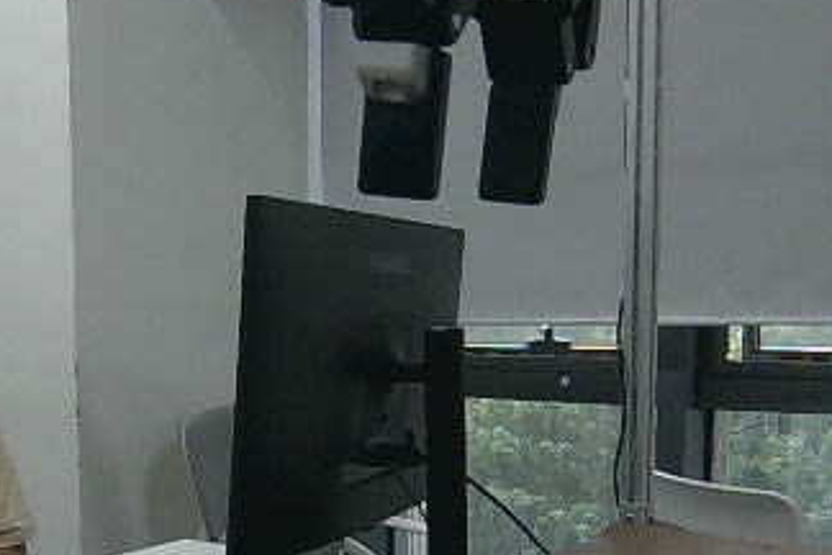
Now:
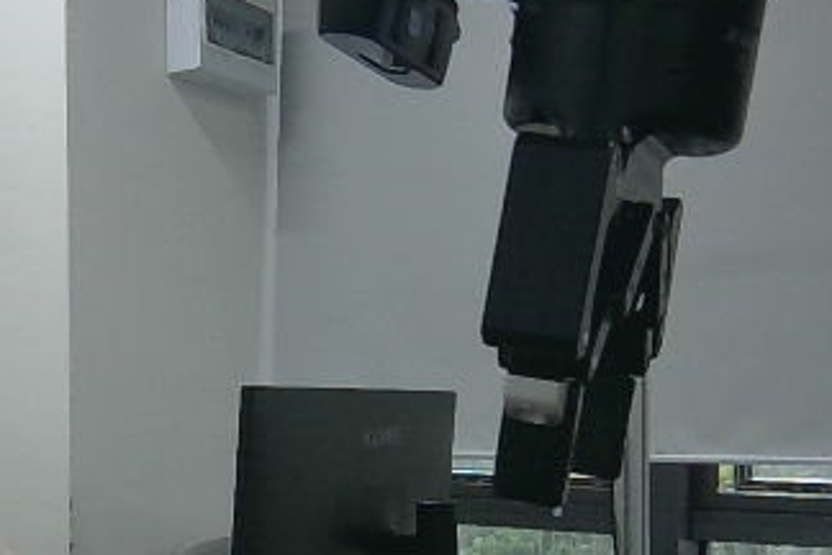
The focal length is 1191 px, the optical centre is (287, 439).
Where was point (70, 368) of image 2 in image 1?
[74, 230]
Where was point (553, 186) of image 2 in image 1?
moved
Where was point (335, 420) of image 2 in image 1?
[340, 239]
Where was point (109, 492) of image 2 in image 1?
[114, 357]
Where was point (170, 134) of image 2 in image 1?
out of view
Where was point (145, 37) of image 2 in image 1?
out of view
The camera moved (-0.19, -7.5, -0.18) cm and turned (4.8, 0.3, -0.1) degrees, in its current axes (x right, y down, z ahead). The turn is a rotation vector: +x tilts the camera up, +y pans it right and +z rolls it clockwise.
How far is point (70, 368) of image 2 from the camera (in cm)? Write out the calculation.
Match in image 1: (74, 230)
Lens distortion: small
With the camera's turn undone = (74, 230) rotated by (-4.8, -0.3, 0.1) degrees = (70, 331)
Shift in y = 331 - 368 = -37 px
Pixels from centre = 331 - 439 = -108 px
Depth = (focal length · move down - pixels from centre · move ahead) / shift = (1191 · (-7.5) - (-108) · (-0.18)) / (-37) = (-8932.5 - 19.44) / (-37) = -8951.94 / (-37) = 241.9 cm
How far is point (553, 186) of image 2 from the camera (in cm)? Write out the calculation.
Match in image 1: it moved, so can't triangulate
Depth ≈ 32.3 cm
